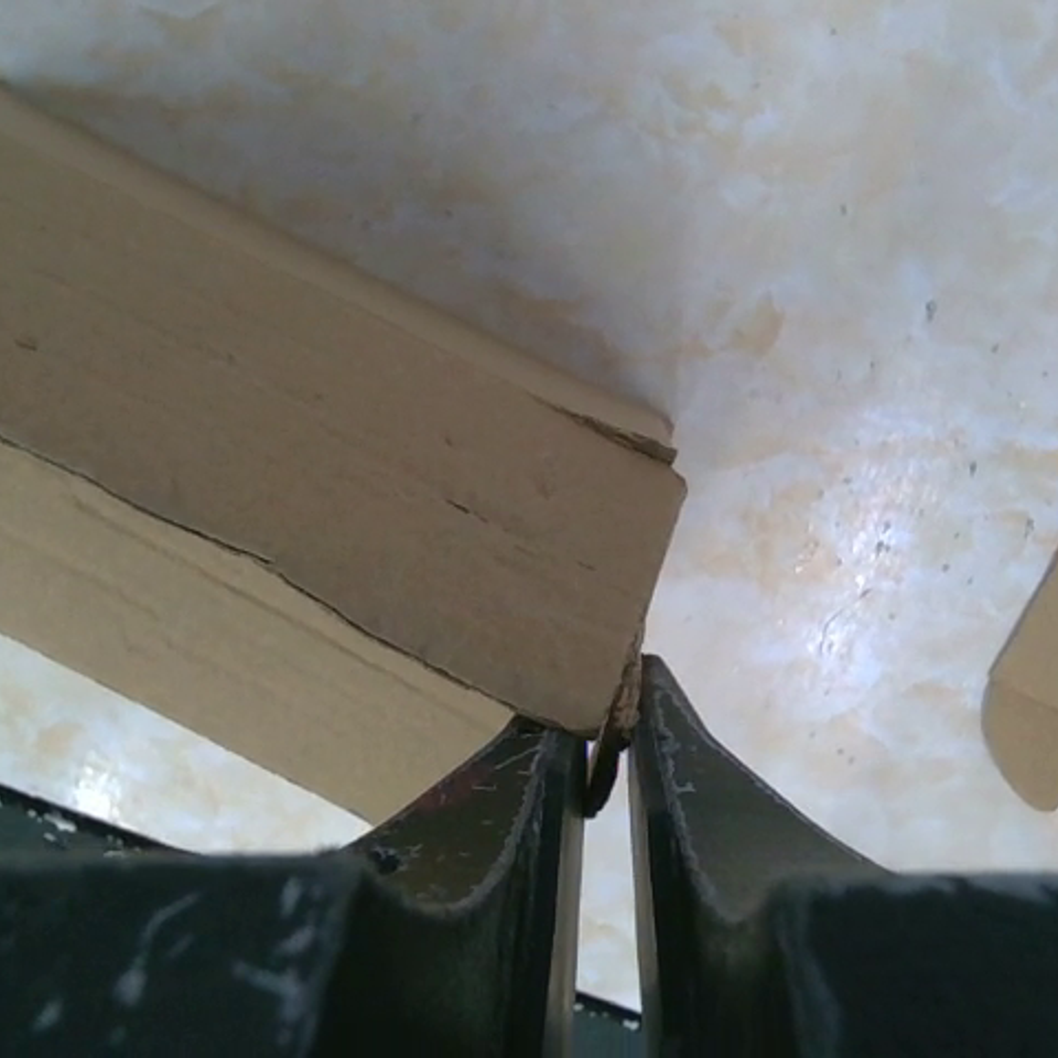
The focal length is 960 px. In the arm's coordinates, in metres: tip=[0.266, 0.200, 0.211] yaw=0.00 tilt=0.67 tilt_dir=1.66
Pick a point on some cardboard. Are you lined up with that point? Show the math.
Cardboard: pixel (278, 501)
Where the gripper would land, going straight down: (656, 484)
Gap right in the picture: about -0.053 m
Gap up in the picture: about 0.025 m
Picture right, in the arm's axes = (cos(yaw), sin(yaw)) = (cos(0.00), sin(0.00)) = (1.000, 0.000)
Picture up, in the arm's axes = (-sin(yaw), cos(yaw)) = (0.000, 1.000)
Move = gap right * picture right + gap up * picture up = -0.053 * (1.000, 0.000) + 0.025 * (0.000, 1.000) = (-0.053, 0.025) m
Target = tip + move = (0.266, 0.200) + (-0.053, 0.025) = (0.213, 0.225) m
Length of the move = sqrt((-0.053)^2 + 0.025^2) = 0.059 m
Lined up (within 0.02 m)? 0.059 >= 0.02, so no
